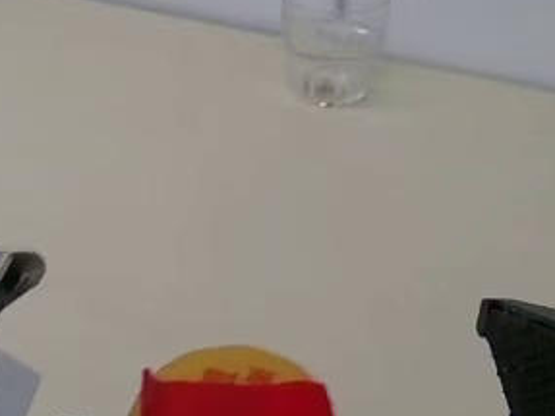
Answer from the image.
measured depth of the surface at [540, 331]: 10 cm
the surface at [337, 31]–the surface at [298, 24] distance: 3 cm
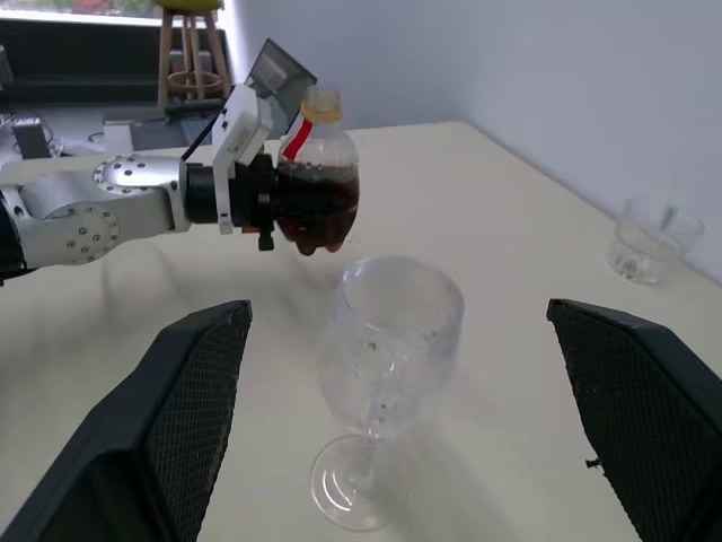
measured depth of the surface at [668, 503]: 7 cm
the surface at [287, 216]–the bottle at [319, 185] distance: 4 cm
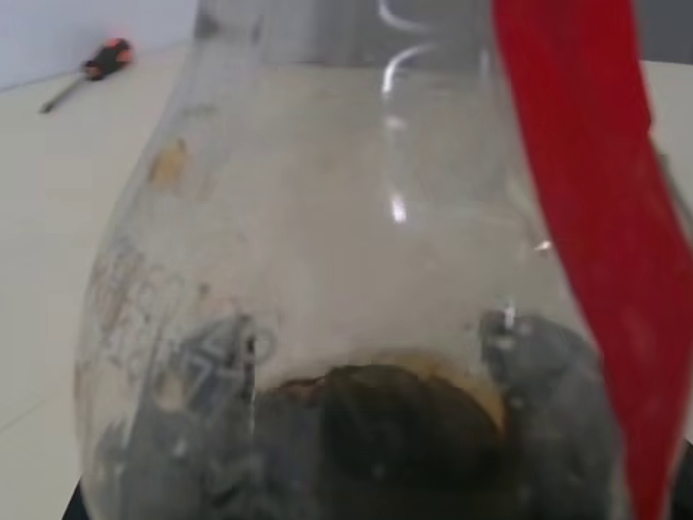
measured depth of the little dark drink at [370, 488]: 6 cm
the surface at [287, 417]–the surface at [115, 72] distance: 61 cm
